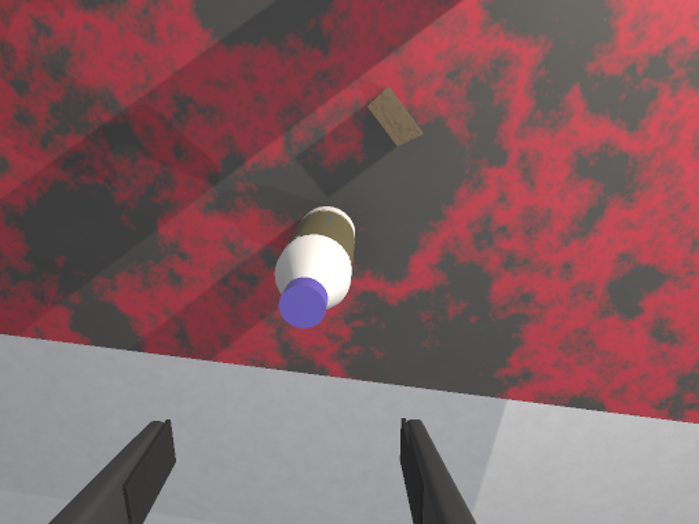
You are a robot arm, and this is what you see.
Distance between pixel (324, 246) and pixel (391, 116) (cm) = 13.1
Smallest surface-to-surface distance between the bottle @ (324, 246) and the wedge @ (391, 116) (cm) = 7.8
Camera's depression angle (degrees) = 68
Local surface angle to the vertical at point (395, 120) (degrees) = 24
